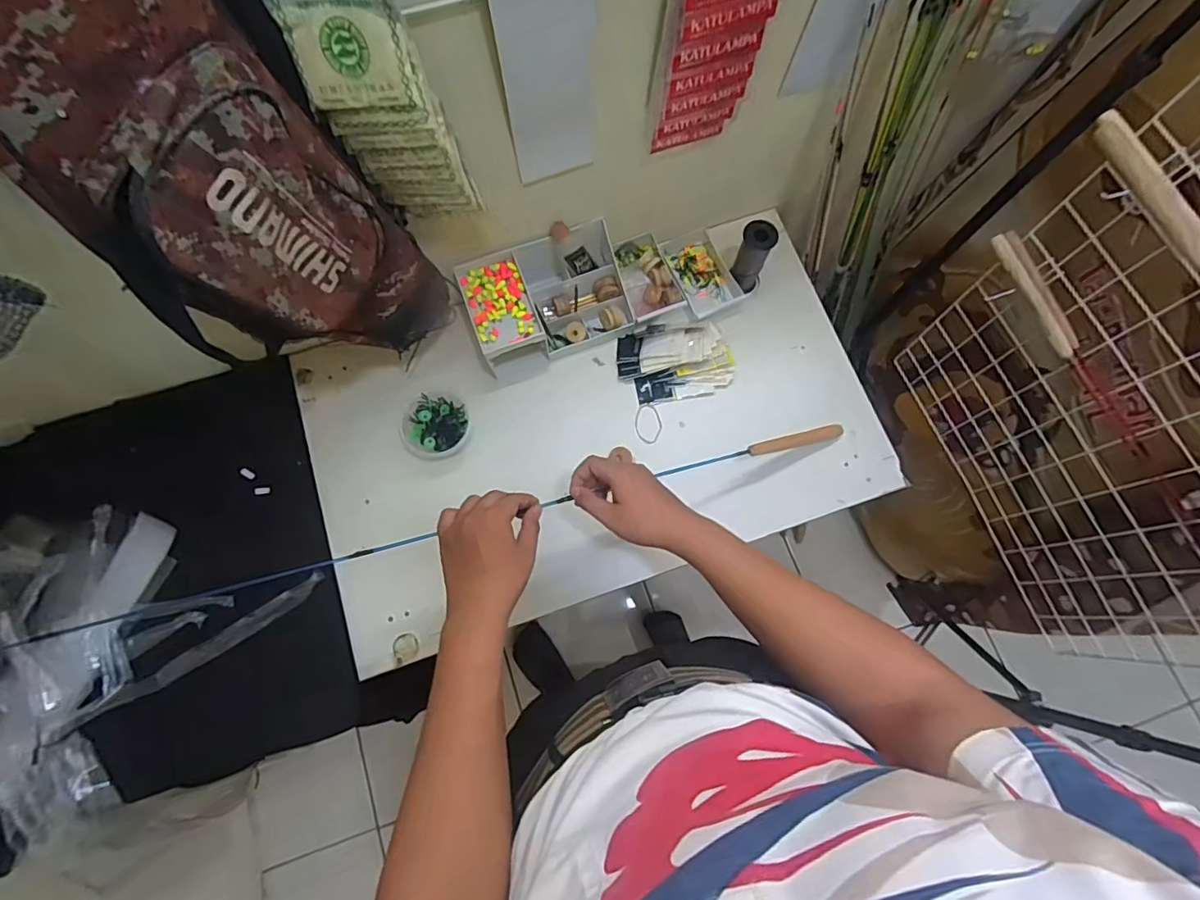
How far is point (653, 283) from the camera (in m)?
0.824
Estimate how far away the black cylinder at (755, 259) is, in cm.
80.8
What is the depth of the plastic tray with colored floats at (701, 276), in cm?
86.0
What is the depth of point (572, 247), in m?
0.777
